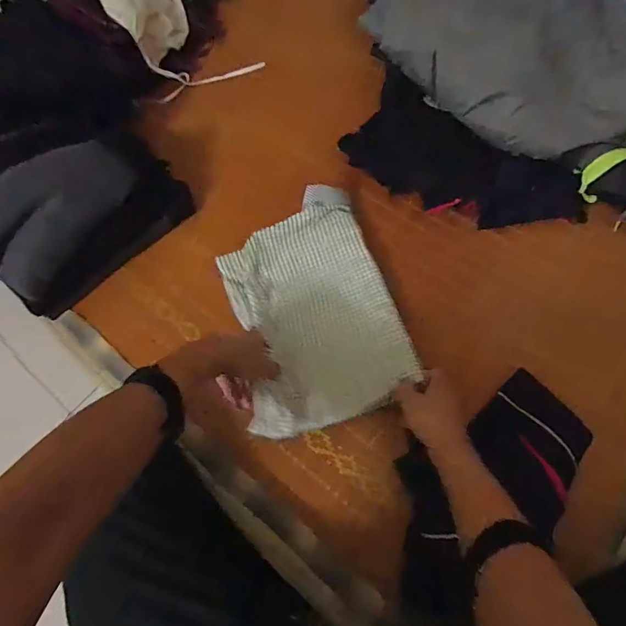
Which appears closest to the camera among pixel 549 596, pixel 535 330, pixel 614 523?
pixel 549 596

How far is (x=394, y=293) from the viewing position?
2.414 ft

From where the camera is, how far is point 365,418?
2.071 feet

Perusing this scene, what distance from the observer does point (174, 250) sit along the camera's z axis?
2.564ft

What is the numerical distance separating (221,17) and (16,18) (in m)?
0.411

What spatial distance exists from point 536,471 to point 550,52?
1.991ft

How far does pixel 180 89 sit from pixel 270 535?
35.04 inches

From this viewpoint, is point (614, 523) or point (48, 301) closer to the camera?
point (614, 523)

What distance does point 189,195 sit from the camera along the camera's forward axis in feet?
2.616

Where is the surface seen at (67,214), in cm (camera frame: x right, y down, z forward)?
(-38.1, -15.2, 67.5)

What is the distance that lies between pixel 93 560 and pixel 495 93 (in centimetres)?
87.3

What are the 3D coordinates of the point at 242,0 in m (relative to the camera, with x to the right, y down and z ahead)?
(-0.165, -0.737, 1.026)

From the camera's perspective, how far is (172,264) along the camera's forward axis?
0.766 meters

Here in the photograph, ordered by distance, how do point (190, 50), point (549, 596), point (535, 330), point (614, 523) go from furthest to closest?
point (190, 50) > point (535, 330) > point (614, 523) > point (549, 596)

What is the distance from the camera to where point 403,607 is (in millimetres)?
539

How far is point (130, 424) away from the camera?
397 mm

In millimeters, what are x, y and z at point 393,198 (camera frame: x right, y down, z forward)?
(141, -199, 756)

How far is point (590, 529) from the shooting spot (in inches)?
21.81

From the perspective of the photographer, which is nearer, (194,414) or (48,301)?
(194,414)

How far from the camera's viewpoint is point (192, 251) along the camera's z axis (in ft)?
2.582

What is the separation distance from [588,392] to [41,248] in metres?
0.844

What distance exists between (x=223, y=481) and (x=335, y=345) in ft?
0.829

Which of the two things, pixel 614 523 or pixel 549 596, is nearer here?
pixel 549 596
